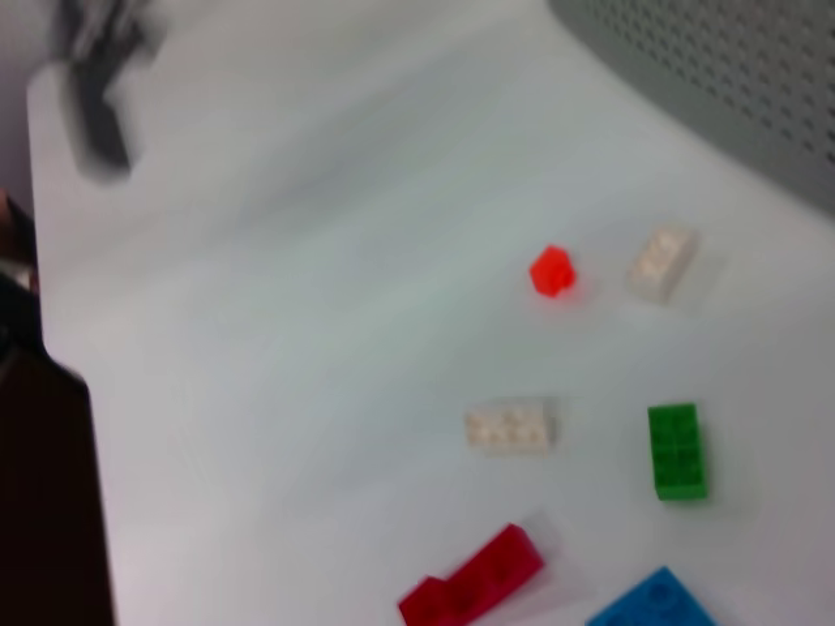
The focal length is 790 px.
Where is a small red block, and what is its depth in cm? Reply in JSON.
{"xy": [552, 271], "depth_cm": 33.4}
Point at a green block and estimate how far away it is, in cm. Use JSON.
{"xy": [677, 450], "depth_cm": 26.9}
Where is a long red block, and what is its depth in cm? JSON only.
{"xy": [472, 577], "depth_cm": 26.8}
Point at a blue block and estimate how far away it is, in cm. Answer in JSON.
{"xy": [652, 601], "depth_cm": 24.4}
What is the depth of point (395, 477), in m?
0.313
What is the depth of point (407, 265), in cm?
38.6
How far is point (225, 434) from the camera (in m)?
0.360
